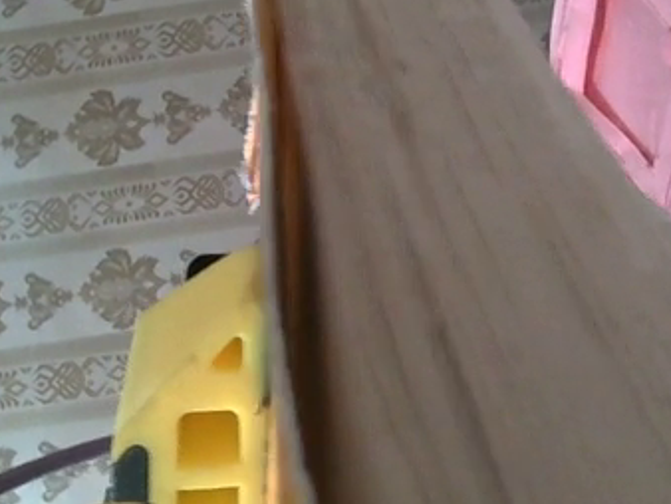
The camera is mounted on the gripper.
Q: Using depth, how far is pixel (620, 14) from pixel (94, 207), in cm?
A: approximately 46.8 cm
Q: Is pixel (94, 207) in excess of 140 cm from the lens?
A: no
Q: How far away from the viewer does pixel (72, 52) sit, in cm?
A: approximately 69.4 cm
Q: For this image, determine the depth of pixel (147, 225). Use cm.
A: approximately 66.8 cm
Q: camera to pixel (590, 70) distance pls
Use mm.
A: approximately 403 mm
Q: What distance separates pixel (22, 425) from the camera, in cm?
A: approximately 65.3 cm
